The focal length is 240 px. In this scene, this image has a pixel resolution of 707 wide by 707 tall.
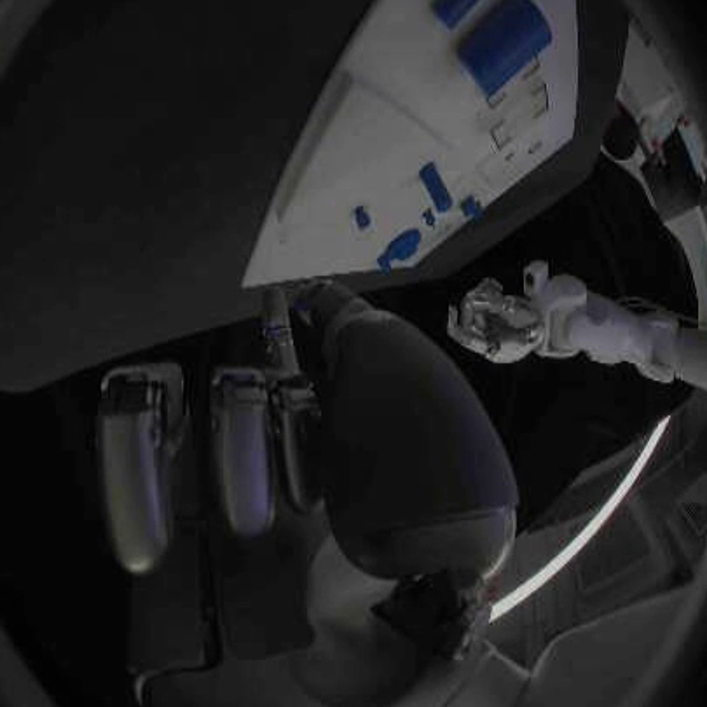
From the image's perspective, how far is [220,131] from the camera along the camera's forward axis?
0.096 meters

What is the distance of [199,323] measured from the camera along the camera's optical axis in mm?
275

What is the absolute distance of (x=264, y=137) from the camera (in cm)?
11.4

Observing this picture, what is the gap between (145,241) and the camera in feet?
0.407

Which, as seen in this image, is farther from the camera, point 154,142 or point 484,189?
point 484,189

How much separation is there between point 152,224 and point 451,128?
24.3cm

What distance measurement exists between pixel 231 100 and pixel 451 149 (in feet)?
0.621

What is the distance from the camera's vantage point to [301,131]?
0.122 meters

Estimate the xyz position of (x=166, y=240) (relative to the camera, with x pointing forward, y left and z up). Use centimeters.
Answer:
(13.6, 14.0, 6.9)

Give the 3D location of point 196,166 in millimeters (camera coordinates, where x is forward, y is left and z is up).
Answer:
(105, 93, 90)

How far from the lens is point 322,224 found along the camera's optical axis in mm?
202

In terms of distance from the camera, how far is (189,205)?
0.124m

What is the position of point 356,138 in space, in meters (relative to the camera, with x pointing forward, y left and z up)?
(0.126, -0.004, 0.108)

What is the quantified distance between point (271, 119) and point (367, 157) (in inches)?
2.76

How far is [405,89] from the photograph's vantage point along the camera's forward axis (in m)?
0.114

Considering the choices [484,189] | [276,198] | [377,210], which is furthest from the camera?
[484,189]

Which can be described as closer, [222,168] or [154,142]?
[154,142]

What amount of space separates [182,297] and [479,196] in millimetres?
418

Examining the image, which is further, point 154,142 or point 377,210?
point 377,210

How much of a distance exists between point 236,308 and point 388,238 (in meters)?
0.222

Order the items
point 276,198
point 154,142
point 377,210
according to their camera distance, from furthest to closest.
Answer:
point 377,210 → point 276,198 → point 154,142

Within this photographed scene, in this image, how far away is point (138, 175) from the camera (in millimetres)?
84

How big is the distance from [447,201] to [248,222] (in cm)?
17.0
